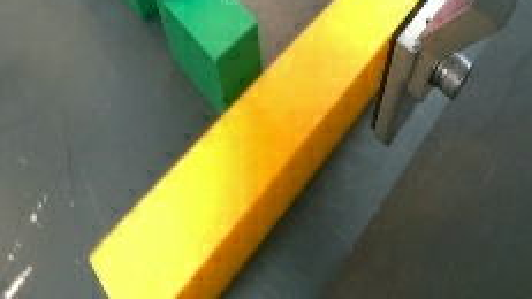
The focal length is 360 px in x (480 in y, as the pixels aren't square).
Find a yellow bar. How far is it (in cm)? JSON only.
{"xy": [171, 258], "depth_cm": 14.8}
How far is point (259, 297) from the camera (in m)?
0.18
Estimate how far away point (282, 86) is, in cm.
18.6
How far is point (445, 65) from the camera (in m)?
0.10
